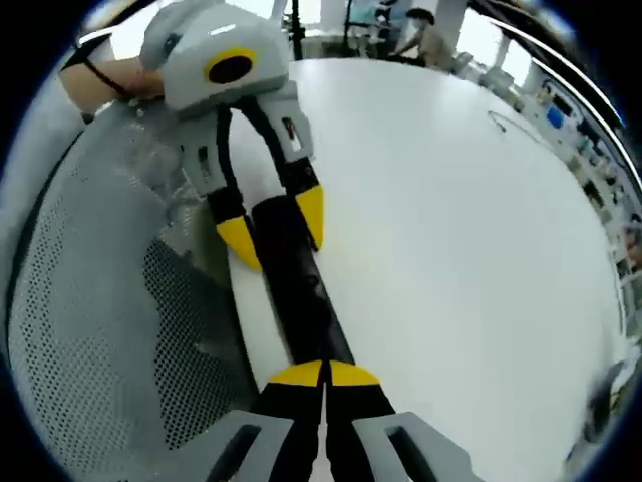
Quick one: depth of the surface at (258, 103)? (Unit: centimetres) around 11.1 centimetres
Quick one: depth of the surface at (314, 180)? (Unit: centimetres) around 13.4 centimetres
Quick one: depth of the surface at (393, 202)? (Unit: centimetres) around 19.2 centimetres
Quick one: depth of the surface at (387, 284)? (Unit: centimetres) around 15.9 centimetres
